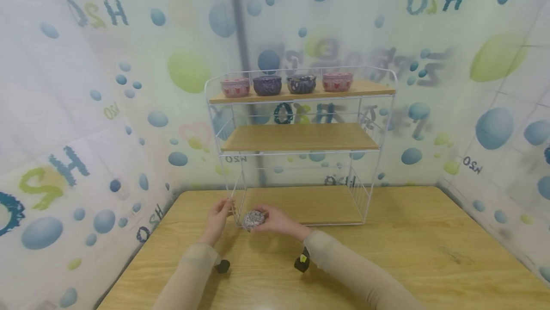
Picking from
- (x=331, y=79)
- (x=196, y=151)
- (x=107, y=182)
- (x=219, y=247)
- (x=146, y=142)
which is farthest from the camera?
(x=196, y=151)

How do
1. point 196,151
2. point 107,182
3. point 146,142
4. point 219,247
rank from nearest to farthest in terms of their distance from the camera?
point 107,182
point 219,247
point 146,142
point 196,151

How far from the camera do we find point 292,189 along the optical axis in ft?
2.475

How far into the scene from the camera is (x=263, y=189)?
0.774 meters

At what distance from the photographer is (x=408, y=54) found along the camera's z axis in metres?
0.575

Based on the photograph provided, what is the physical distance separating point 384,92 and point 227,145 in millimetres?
380

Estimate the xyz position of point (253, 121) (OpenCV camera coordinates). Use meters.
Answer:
(-0.084, -0.119, 0.671)

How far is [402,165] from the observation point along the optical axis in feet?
2.420

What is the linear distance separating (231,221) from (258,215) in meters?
0.140

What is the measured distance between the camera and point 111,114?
1.684ft

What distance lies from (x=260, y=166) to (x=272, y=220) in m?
0.297

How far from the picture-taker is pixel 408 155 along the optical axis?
71.2cm

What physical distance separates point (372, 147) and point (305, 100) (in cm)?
27.7

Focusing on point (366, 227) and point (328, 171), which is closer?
point (366, 227)

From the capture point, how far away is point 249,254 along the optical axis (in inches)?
21.95

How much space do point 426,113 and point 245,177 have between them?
0.651m

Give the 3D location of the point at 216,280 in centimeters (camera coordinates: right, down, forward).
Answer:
(-15.1, 33.6, 49.0)

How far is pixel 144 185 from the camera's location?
2.044 ft

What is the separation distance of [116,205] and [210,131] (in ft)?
1.156

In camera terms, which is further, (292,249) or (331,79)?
(292,249)

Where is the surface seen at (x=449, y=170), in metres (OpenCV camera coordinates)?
(0.590, 0.063, 0.708)

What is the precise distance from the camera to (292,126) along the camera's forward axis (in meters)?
0.666

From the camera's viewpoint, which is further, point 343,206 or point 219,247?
point 343,206
